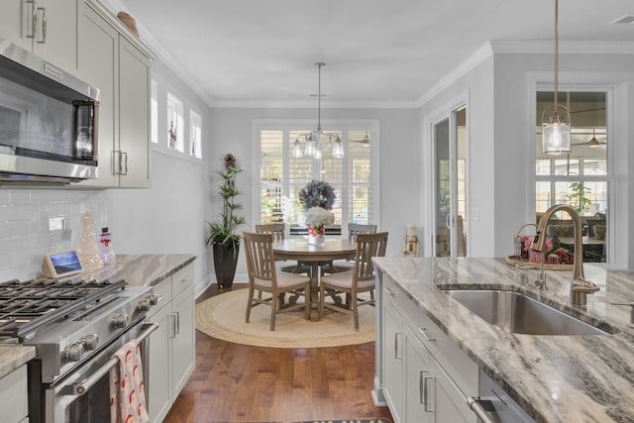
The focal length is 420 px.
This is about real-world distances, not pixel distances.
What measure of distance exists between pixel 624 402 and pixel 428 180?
532cm

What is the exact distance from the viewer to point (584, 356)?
1.07 metres

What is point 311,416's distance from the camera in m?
2.53

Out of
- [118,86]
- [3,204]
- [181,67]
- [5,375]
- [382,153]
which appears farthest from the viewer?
[382,153]

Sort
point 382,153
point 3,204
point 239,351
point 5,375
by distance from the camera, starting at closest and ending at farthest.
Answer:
point 5,375 < point 3,204 < point 239,351 < point 382,153

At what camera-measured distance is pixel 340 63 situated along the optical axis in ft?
14.5

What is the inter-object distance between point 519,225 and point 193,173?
3733 mm

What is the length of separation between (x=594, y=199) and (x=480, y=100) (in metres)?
1.43

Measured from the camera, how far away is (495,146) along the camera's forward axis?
3883mm

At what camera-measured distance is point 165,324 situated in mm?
2309

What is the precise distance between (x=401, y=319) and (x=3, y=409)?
1.55m

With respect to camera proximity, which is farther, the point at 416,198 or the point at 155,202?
the point at 416,198

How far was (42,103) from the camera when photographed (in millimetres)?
1602

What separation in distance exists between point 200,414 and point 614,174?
13.5 feet

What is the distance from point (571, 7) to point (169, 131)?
149 inches

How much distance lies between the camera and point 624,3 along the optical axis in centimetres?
306

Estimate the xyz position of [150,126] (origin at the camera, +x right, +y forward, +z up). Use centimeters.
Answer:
(-115, 292, 58)

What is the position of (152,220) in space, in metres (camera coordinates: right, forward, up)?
(-1.48, 3.81, -0.08)

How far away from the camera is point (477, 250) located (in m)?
4.21

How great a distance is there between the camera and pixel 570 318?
1.57 metres

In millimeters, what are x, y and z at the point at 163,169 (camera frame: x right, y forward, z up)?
(-1496, 4152, 407)

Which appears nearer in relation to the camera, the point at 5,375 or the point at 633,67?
the point at 5,375

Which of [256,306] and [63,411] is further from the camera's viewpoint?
[256,306]
